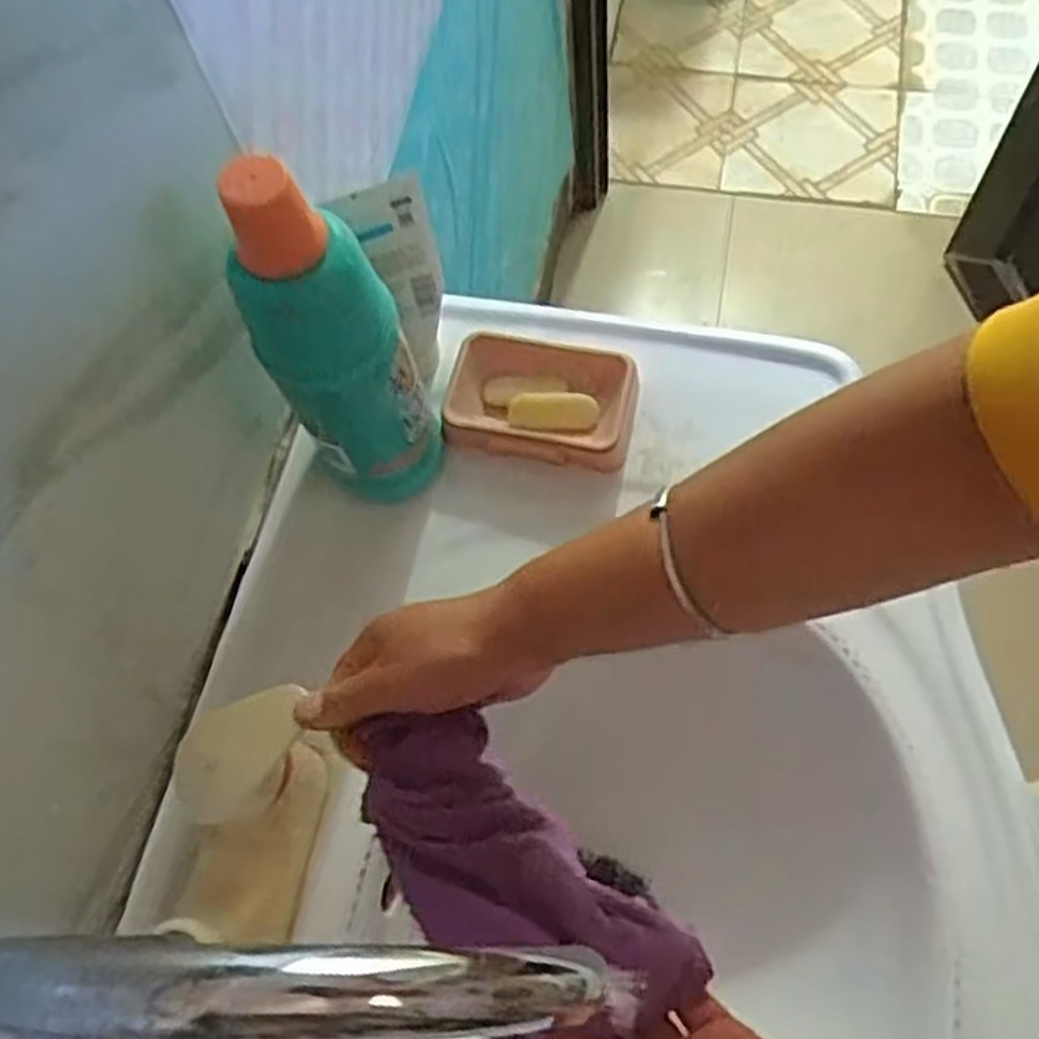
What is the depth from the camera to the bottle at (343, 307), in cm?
49.5
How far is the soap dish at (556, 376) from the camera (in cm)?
61.3
